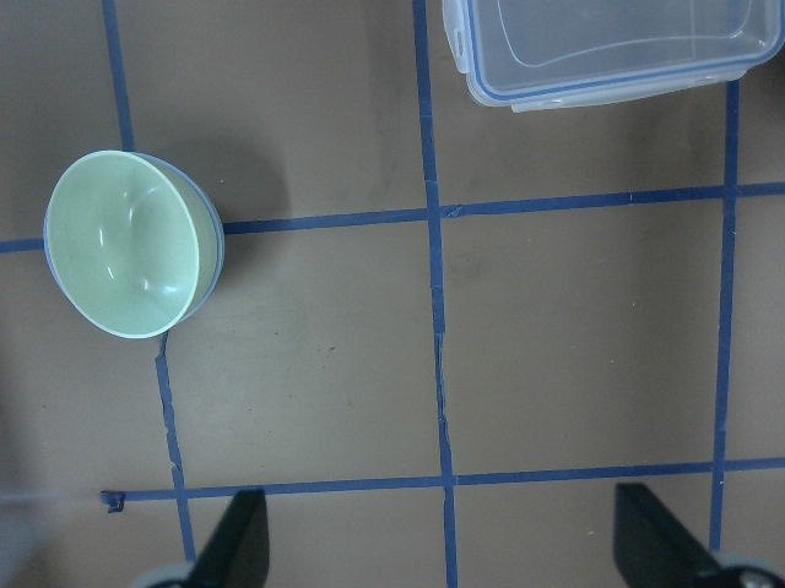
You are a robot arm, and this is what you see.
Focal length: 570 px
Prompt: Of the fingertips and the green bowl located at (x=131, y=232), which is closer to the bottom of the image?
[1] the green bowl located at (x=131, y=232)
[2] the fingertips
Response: 2

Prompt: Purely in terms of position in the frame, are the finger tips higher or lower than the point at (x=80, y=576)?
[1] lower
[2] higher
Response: 2

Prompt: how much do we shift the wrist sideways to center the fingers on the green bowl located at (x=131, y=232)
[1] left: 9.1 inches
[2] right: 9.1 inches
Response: 1

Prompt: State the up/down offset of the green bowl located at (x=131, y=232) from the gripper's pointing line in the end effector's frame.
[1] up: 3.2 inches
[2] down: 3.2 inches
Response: 1

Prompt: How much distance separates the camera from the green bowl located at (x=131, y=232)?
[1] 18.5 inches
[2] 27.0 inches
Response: 1

